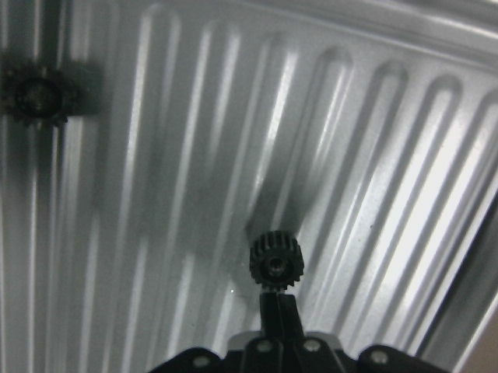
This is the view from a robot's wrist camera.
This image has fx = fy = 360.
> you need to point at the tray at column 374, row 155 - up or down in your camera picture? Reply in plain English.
Camera frame says up.
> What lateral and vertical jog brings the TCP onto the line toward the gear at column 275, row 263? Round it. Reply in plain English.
Correction is 0 cm to the left and 3 cm up.
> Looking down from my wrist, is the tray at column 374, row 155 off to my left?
No.
